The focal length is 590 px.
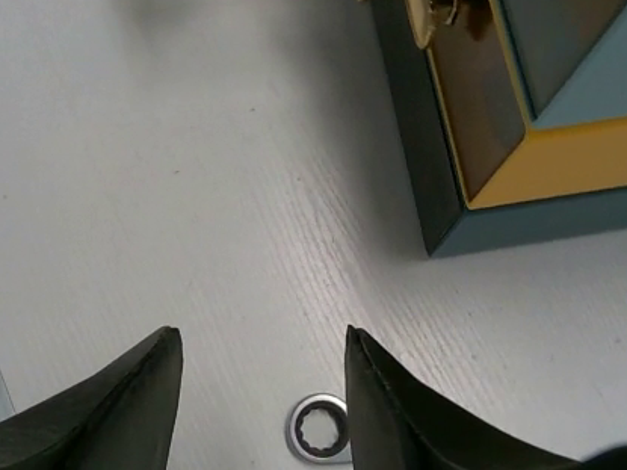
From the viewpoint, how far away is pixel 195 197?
1.131 feet

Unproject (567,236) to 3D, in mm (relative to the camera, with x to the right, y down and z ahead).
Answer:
(143, 1, 339)

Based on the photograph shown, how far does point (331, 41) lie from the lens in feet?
1.240

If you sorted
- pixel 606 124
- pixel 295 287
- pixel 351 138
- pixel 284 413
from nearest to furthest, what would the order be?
pixel 606 124 → pixel 284 413 → pixel 295 287 → pixel 351 138

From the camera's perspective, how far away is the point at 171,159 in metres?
0.351

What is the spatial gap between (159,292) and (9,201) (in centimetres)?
10.7

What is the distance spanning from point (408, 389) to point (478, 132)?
0.510ft

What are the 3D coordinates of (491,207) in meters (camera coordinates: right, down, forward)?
(0.076, -0.011, 0.259)

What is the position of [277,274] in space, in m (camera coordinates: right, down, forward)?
(-0.021, 0.022, 0.332)

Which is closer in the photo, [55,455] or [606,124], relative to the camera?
[55,455]

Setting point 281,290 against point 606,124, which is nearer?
point 606,124

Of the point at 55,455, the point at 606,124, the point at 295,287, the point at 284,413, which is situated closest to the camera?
the point at 55,455

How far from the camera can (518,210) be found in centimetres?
26.6

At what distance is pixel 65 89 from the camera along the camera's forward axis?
364mm

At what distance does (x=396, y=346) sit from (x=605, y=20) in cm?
21.0

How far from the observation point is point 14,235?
1.098 feet

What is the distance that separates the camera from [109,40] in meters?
0.375

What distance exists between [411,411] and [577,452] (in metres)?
0.265

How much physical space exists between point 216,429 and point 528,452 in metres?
0.254

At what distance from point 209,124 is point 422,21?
0.518 feet

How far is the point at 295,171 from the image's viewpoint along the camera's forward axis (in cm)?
35.1

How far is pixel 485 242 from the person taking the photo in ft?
1.039

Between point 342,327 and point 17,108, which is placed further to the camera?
point 17,108
